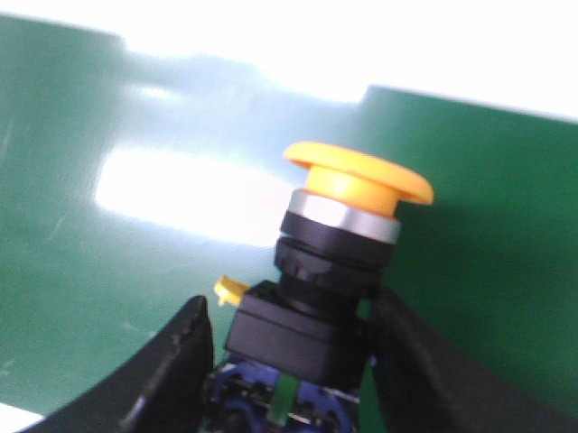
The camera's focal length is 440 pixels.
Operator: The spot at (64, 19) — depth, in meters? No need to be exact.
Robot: 0.18 m or so.
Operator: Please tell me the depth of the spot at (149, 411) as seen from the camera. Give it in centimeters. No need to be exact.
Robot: I'd estimate 7 cm.
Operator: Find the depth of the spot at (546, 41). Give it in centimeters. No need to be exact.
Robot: That's 16 cm.
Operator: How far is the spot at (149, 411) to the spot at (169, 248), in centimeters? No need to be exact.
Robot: Looks like 11 cm.
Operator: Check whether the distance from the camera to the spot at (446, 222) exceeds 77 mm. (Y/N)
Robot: Y
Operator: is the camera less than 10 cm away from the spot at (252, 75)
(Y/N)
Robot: N
